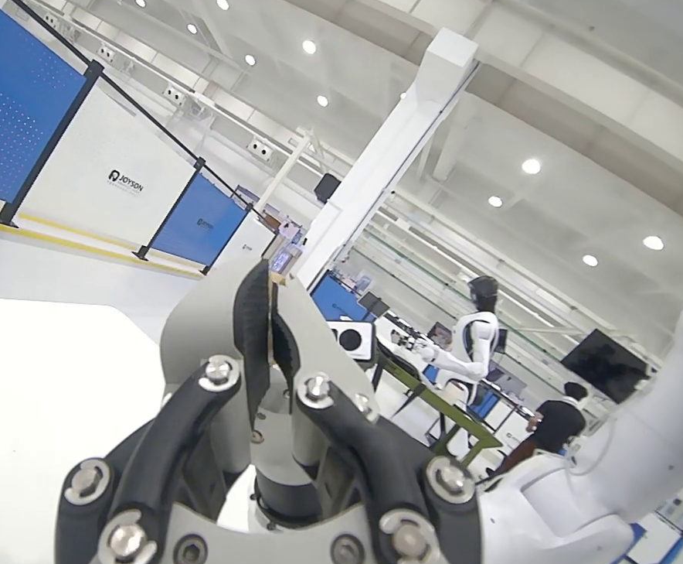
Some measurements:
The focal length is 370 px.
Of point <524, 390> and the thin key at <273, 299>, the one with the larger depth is point <524, 390>.
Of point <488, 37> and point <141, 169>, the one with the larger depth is point <488, 37>.
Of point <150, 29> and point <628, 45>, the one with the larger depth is point <150, 29>.
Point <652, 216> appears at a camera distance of 5.79 meters.
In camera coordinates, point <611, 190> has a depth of 5.81 meters.
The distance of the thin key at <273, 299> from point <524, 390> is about 8.44 meters.
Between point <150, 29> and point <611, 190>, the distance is 8.60 meters.
